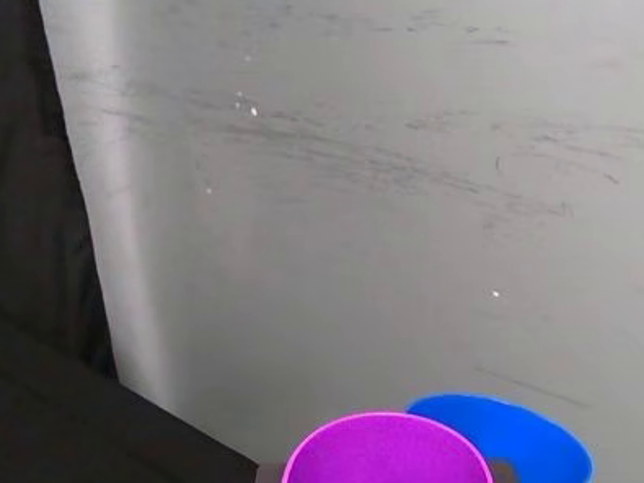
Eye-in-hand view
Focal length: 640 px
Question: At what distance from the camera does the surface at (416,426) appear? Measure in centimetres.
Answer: Looks like 15.4 cm.

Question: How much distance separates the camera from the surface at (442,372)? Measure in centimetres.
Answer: It's 70.0 cm away.

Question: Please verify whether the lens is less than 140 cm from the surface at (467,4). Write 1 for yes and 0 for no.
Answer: 1

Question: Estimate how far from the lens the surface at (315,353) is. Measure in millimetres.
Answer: Estimated at 817 mm.

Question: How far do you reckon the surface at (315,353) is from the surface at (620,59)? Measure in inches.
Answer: That's roughly 19.2 in.

